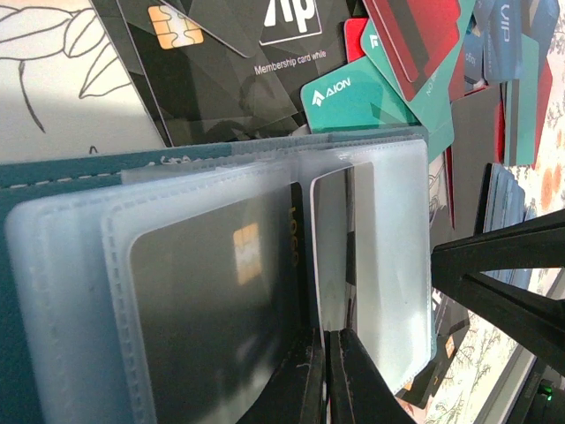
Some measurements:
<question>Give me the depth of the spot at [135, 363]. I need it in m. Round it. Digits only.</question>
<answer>0.08</answer>
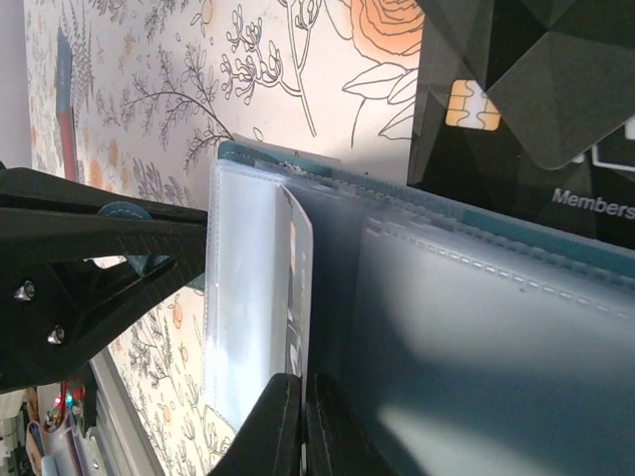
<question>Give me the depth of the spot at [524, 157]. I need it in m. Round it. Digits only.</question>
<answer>0.07</answer>
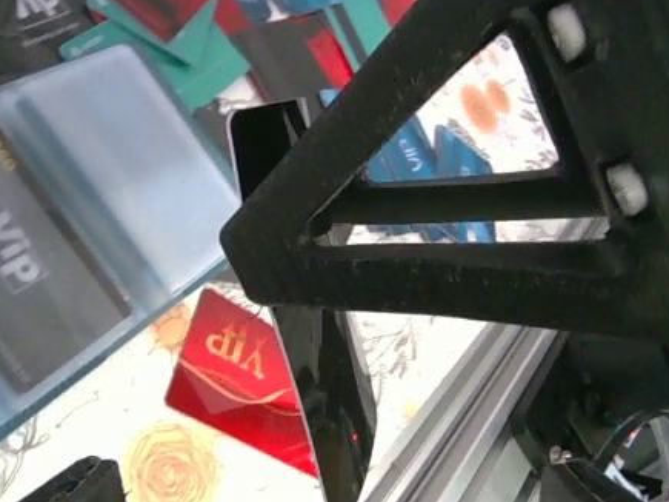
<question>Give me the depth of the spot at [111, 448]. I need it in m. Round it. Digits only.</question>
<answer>0.23</answer>
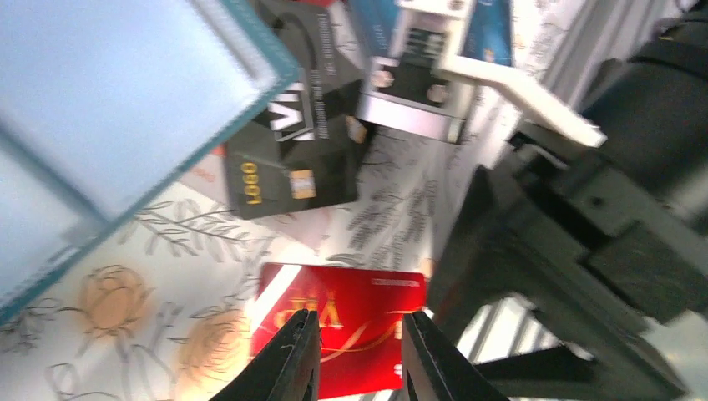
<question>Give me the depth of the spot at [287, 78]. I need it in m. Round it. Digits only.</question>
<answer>0.13</answer>
